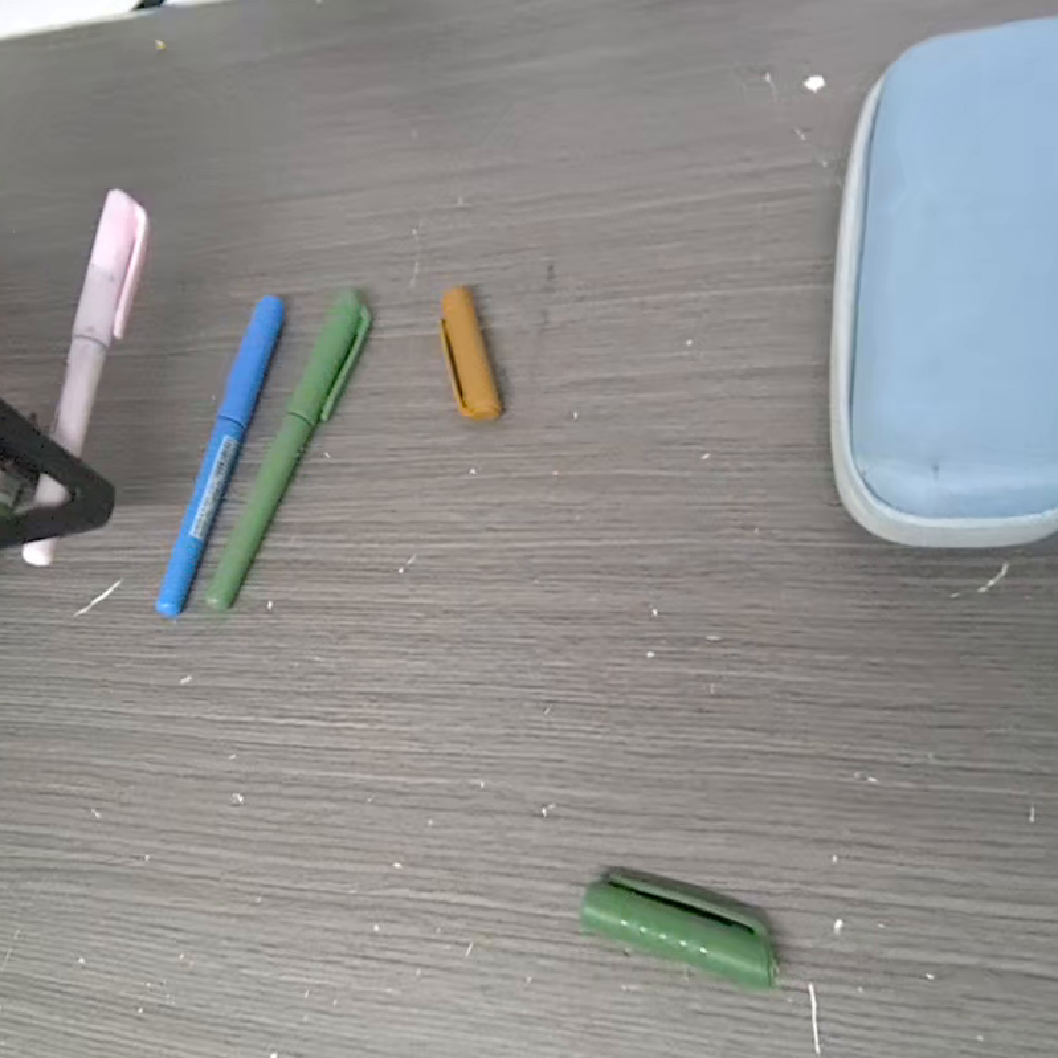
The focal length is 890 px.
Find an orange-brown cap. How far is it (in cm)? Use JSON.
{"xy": [462, 339], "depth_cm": 35.5}
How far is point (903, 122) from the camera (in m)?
0.302
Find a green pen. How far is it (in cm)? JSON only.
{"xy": [348, 322], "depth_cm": 37.7}
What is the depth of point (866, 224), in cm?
29.8
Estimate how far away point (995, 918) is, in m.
0.248
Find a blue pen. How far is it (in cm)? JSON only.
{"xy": [260, 339], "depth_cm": 38.6}
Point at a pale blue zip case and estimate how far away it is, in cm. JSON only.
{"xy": [984, 355], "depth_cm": 26.3}
